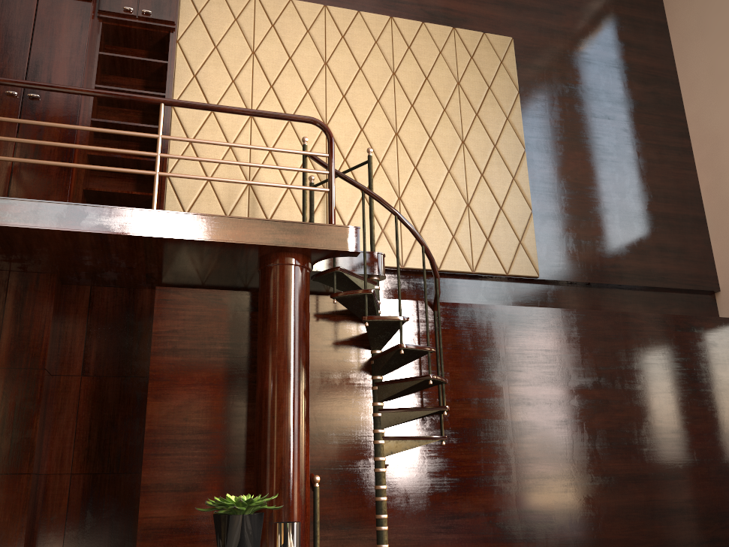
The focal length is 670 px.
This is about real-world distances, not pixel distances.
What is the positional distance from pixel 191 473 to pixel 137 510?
661 mm

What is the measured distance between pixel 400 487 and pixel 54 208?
2581 millimetres

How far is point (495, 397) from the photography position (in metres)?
4.48

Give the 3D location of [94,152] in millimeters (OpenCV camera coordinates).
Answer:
(-1964, -881, 4814)

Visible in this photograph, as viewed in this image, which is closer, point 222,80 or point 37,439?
point 37,439

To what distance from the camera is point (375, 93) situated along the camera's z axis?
5621mm

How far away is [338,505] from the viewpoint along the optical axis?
13.1ft

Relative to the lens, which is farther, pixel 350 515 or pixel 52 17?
pixel 52 17

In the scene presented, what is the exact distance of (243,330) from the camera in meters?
4.14

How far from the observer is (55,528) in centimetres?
402

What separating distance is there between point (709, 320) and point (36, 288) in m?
4.85

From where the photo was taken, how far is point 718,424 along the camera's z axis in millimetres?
4919

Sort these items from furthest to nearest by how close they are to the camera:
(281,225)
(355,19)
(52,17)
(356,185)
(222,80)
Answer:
(355,19) → (222,80) → (52,17) → (356,185) → (281,225)

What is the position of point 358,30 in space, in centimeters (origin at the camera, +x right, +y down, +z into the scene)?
(-5, -211, 576)

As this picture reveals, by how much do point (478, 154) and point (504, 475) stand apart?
8.91 ft

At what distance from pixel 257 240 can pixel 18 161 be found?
1362 millimetres

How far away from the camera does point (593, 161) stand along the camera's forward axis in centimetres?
610

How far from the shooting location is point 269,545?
3.47 meters

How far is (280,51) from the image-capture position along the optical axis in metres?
5.48

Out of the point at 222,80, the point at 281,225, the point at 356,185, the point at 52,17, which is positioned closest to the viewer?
the point at 281,225

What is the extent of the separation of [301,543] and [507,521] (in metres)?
1.44

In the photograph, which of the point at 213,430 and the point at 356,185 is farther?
the point at 356,185

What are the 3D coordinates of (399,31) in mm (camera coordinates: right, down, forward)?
(313, -2144, 5900)
